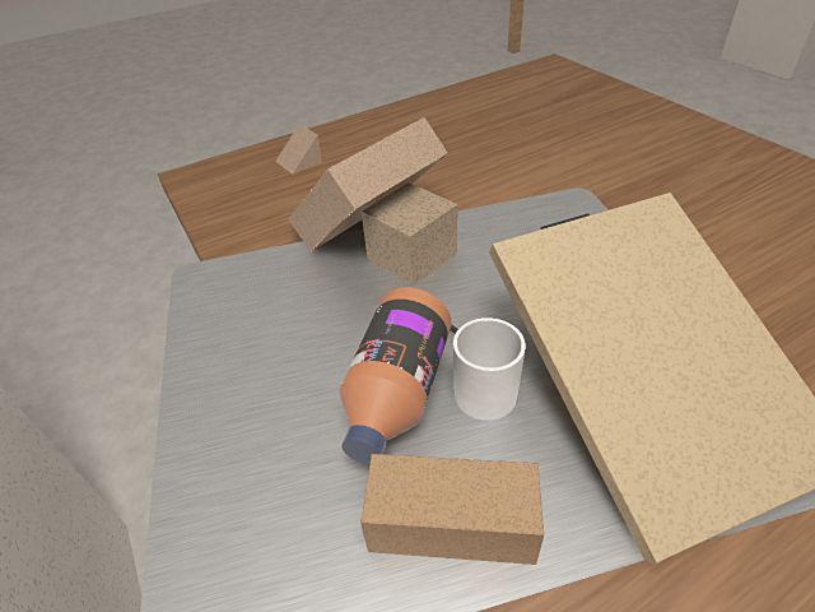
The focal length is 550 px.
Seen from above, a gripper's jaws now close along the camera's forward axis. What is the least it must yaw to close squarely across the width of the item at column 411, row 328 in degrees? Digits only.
74
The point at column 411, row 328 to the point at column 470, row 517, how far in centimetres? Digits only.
15
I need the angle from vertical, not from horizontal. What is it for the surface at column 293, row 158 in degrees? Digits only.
50
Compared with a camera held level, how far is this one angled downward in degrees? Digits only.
44
